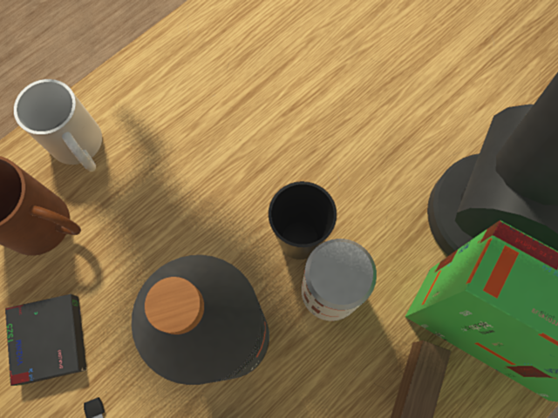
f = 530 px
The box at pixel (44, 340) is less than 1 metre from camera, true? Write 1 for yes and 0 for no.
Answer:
1
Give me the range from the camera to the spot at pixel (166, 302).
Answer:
Approximately 0.292 metres.
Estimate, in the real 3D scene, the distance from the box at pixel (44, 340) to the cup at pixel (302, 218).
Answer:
Somewhere around 0.305 metres.
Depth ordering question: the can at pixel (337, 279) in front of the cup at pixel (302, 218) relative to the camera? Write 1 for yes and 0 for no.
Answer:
1
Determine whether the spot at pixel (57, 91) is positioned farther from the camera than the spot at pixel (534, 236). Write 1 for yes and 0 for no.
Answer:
1
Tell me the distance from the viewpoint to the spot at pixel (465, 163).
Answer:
Roughly 0.608 metres.
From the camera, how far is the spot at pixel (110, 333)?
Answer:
Looks like 0.592 metres.
